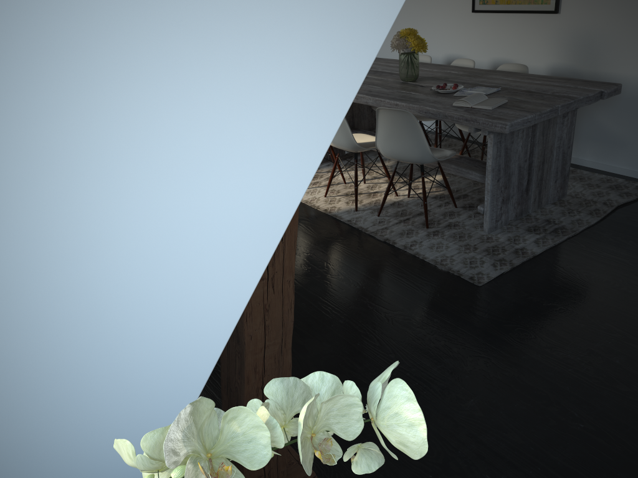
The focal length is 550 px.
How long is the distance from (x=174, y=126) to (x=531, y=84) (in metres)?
3.54

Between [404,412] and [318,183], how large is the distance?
423cm

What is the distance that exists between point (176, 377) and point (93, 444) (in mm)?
114

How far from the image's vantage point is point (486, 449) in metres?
1.98

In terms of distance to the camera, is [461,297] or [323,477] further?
[461,297]

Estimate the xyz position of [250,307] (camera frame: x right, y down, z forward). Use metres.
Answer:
(-0.17, 0.17, 1.39)

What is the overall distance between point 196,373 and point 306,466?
0.39 metres

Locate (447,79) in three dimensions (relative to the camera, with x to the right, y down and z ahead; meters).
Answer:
(0.94, -1.16, 4.02)

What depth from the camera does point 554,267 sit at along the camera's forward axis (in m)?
3.05

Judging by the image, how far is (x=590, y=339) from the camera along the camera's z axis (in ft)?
8.12

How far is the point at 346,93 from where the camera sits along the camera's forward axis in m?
0.68

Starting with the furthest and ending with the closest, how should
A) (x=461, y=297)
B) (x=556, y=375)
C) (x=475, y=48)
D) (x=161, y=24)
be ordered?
1. (x=475, y=48)
2. (x=461, y=297)
3. (x=556, y=375)
4. (x=161, y=24)

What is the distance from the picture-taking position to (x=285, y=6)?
1.94 ft

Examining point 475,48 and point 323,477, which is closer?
point 323,477

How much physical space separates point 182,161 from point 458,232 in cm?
311

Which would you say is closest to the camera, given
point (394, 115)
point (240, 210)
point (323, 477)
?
point (240, 210)

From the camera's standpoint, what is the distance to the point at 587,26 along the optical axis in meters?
4.02

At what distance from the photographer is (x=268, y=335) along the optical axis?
1.45m

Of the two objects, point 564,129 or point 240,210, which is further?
point 564,129

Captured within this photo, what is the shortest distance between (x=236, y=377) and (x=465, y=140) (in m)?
3.34

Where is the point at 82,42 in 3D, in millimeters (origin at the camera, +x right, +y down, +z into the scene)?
(-209, -174, 489)

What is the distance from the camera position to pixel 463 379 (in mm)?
2315

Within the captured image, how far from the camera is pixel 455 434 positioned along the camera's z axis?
206 cm
